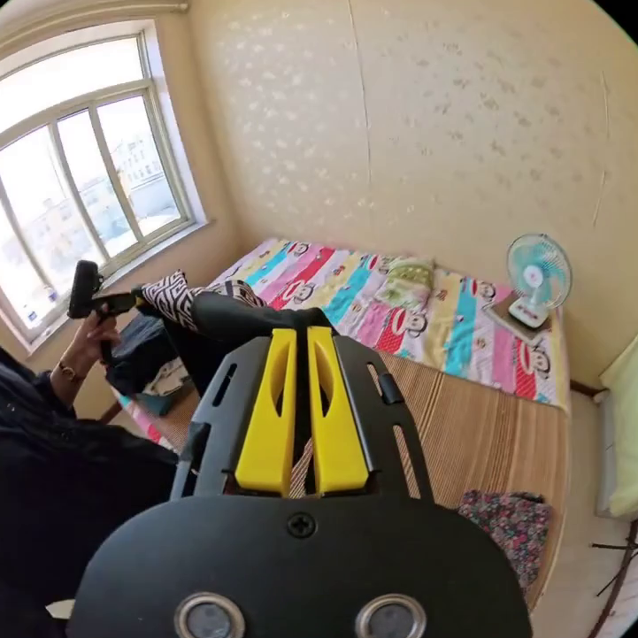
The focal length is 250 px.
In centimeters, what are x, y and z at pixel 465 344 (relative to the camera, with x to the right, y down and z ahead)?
(73.9, 11.8, 112.7)

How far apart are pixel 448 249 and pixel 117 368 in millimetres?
1970

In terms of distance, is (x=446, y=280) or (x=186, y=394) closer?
(x=186, y=394)

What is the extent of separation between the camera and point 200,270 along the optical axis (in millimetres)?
2150

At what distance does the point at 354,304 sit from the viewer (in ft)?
4.758

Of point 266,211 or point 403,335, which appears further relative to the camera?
point 266,211

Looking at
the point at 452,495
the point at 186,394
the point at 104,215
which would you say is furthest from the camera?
the point at 104,215

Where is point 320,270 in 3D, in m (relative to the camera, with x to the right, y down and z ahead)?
(0.014, -0.344, 1.741)

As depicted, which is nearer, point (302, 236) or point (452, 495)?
point (452, 495)

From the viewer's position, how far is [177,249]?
1.910m

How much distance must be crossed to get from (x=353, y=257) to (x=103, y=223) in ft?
6.658

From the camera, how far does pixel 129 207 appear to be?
5.229ft

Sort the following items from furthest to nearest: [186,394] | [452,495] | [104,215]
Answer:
1. [104,215]
2. [186,394]
3. [452,495]

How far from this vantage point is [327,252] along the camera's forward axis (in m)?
1.919

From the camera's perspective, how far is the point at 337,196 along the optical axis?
1685 mm

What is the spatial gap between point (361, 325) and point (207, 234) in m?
1.705

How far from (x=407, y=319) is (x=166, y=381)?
1249 mm

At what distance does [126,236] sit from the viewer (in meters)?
1.669

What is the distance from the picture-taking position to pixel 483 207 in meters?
1.211

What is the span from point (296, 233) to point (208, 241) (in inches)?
33.22

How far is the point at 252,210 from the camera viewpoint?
2.162 meters

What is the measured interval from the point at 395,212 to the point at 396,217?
0.106 feet

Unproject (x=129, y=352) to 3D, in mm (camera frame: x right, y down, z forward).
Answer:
(-802, 132, 858)
